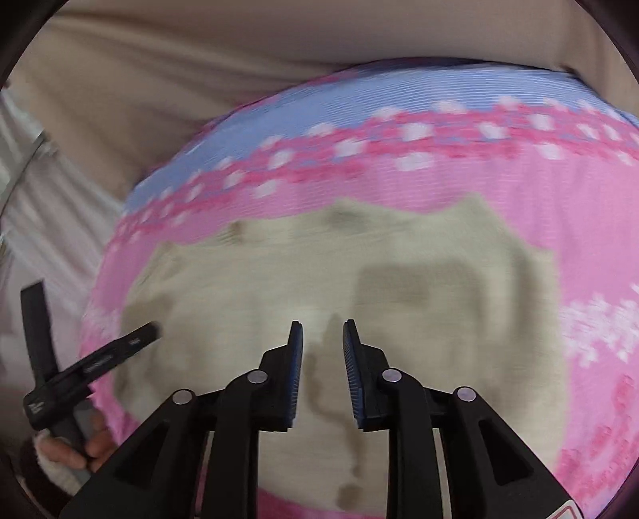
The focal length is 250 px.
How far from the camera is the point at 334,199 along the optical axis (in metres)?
0.256

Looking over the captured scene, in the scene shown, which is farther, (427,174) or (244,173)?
(244,173)

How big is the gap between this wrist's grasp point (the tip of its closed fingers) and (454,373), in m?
0.101

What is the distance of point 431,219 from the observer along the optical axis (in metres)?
0.198

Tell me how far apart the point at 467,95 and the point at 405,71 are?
13.6 centimetres

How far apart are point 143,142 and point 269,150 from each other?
0.516 metres

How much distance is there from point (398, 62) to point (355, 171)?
318 millimetres

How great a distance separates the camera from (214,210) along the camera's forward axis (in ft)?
1.100

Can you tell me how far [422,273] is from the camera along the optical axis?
0.181 metres

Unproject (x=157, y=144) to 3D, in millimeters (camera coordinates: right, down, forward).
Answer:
(-491, -365, 549)

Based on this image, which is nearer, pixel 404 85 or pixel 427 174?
pixel 427 174

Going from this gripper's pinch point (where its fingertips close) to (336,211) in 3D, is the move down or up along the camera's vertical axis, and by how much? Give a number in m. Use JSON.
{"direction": "up", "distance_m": 0.091}

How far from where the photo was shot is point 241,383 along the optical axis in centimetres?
7.6

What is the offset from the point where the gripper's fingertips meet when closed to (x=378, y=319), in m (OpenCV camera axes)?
(0.041, 0.003, 0.052)

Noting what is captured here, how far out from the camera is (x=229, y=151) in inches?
15.65

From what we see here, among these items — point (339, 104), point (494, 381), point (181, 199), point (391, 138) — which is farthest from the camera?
point (181, 199)

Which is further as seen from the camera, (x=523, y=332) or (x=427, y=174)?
(x=427, y=174)

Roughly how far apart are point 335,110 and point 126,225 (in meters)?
0.582

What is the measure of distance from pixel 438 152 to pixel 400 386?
0.825 ft

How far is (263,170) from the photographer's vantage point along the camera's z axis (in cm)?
32.7

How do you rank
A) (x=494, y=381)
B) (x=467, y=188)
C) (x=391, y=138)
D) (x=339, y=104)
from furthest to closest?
1. (x=339, y=104)
2. (x=391, y=138)
3. (x=467, y=188)
4. (x=494, y=381)

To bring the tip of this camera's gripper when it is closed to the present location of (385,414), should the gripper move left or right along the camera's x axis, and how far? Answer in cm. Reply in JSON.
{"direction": "right", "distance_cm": 1.9}

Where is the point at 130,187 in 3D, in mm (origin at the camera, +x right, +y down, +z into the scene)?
(-621, -261, 595)

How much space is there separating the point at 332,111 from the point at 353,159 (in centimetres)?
13.1

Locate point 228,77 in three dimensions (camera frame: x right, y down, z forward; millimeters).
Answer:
(-207, -421, 399)

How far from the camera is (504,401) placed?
121mm

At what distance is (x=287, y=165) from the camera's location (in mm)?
312
